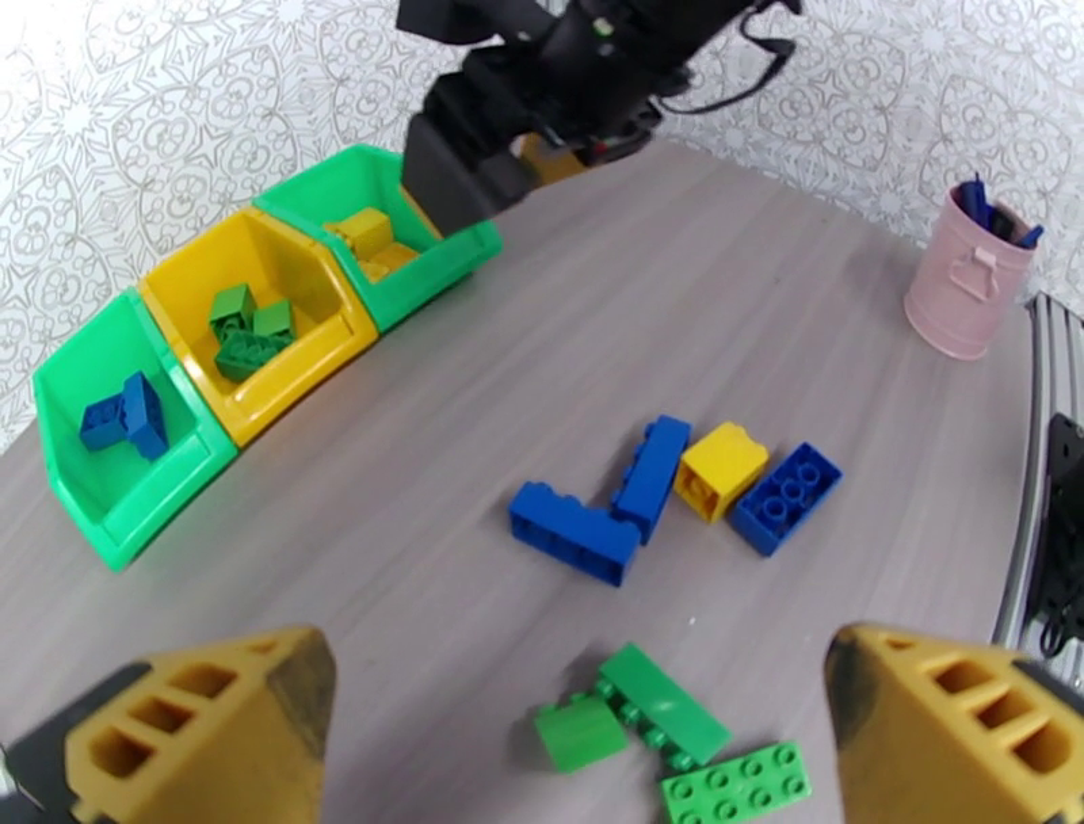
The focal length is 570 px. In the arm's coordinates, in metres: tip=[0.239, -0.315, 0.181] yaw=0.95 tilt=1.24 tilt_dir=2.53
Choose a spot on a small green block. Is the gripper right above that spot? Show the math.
Small green block: pixel (581, 733)
Going straight down, the gripper lands at: (570, 754)
Offset right in the picture: about 0.005 m
Offset up in the picture: about 0.010 m
Picture right, in the arm's axes = (cos(yaw), sin(yaw)) = (cos(0.95), sin(0.95)) = (0.582, 0.813)
Picture up, in the arm's axes = (-sin(yaw), cos(yaw)) = (-0.813, 0.582)
Move = offset right * picture right + offset up * picture up = 0.005 * (0.582, 0.813) + 0.010 * (-0.813, 0.582) = (-0.005, 0.010) m
Target = tip + move = (0.239, -0.315) + (-0.005, 0.010) = (0.234, -0.305) m
Length of the move = sqrt((-0.005)^2 + 0.010^2) = 0.011 m
Lined up (within 0.02 m)? 0.011 < 0.02, so yes
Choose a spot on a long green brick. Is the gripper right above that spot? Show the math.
Long green brick: pixel (637, 690)
Going straight down, the gripper lands at: (570, 754)
Offset right in the picture: about 0.028 m
Offset up in the picture: about 0.028 m
Picture right, in the arm's axes = (cos(yaw), sin(yaw)) = (cos(0.95), sin(0.95)) = (0.582, 0.813)
Picture up, in the arm's axes = (-sin(yaw), cos(yaw)) = (-0.813, 0.582)
Move = offset right * picture right + offset up * picture up = 0.028 * (0.582, 0.813) + 0.028 * (-0.813, 0.582) = (-0.006, 0.039) m
Target = tip + move = (0.239, -0.315) + (-0.006, 0.039) = (0.233, -0.276) m
Length of the move = sqrt((-0.006)^2 + 0.039^2) = 0.039 m
Lined up (within 0.02 m)? 0.039 >= 0.02, so no
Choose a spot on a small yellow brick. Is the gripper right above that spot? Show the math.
Small yellow brick: pixel (724, 461)
Going straight down, the gripper lands at: (570, 754)
Offset right in the picture: about 0.081 m
Offset up in the picture: about 0.145 m
Picture right, in the arm's axes = (cos(yaw), sin(yaw)) = (cos(0.95), sin(0.95)) = (0.582, 0.813)
Picture up, in the arm's axes = (-sin(yaw), cos(yaw)) = (-0.813, 0.582)
Move = offset right * picture right + offset up * picture up = 0.081 * (0.582, 0.813) + 0.145 * (-0.813, 0.582) = (-0.071, 0.150) m
Target = tip + move = (0.239, -0.315) + (-0.071, 0.150) = (0.168, -0.165) m
Length of the move = sqrt((-0.071)^2 + 0.150^2) = 0.166 m
Lined up (within 0.02 m)? 0.166 >= 0.02, so no
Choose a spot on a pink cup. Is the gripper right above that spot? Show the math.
Pink cup: pixel (969, 278)
Going straight down, the gripper lands at: (570, 754)
Offset right in the picture: about 0.298 m
Offset up in the picture: about 0.264 m
Picture right, in the arm's axes = (cos(yaw), sin(yaw)) = (cos(0.95), sin(0.95)) = (0.582, 0.813)
Picture up, in the arm's axes = (-sin(yaw), cos(yaw)) = (-0.813, 0.582)
Move = offset right * picture right + offset up * picture up = 0.298 * (0.582, 0.813) + 0.264 * (-0.813, 0.582) = (-0.041, 0.396) m
Target = tip + move = (0.239, -0.315) + (-0.041, 0.396) = (0.198, 0.081) m
Length of the move = sqrt((-0.041)^2 + 0.396^2) = 0.398 m
Lined up (within 0.02 m)? 0.398 >= 0.02, so no
